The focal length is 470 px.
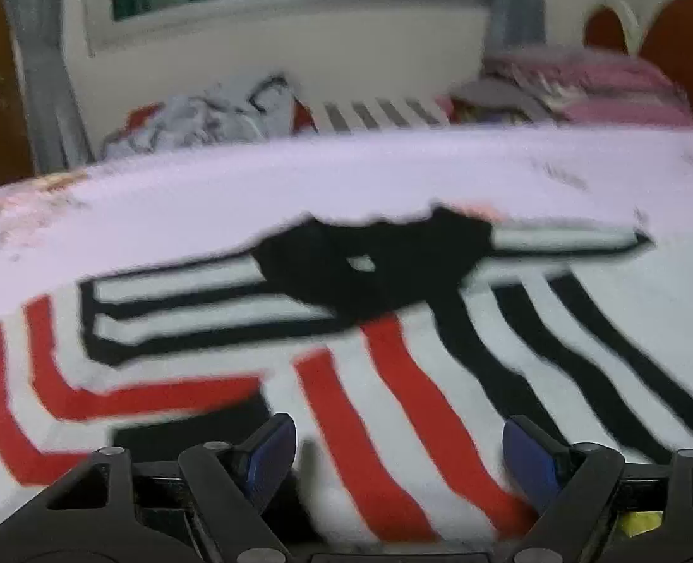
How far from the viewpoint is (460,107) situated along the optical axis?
138.5cm

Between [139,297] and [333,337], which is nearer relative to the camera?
[333,337]

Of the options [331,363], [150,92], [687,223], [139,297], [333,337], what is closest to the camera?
[331,363]

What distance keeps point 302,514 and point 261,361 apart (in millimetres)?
92

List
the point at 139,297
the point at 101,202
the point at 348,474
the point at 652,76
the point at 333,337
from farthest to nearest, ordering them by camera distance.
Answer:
the point at 652,76, the point at 101,202, the point at 139,297, the point at 333,337, the point at 348,474

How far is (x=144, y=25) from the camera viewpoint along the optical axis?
5.050ft

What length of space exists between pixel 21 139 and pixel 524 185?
6.557 feet

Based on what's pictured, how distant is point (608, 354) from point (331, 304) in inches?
5.72

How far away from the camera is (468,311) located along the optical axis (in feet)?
0.749

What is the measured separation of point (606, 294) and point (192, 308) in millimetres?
231

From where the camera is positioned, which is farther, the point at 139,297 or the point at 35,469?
the point at 139,297

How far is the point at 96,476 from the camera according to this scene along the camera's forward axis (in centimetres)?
8.4

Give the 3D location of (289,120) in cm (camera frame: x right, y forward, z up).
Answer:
(-17.4, 133.2, 47.2)

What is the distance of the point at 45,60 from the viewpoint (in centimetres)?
140.0

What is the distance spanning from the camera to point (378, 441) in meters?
0.167

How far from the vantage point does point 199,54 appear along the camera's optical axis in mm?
1607

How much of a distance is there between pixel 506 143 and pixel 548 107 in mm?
645

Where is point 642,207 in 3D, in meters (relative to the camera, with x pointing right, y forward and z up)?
(0.251, 0.345, 0.068)

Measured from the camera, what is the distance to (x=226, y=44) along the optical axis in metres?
1.606

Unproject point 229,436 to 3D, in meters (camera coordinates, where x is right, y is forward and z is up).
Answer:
(-0.048, 0.179, -0.061)

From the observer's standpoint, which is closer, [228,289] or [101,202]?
[228,289]

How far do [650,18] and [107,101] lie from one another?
207.0 centimetres

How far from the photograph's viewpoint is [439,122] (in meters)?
1.500
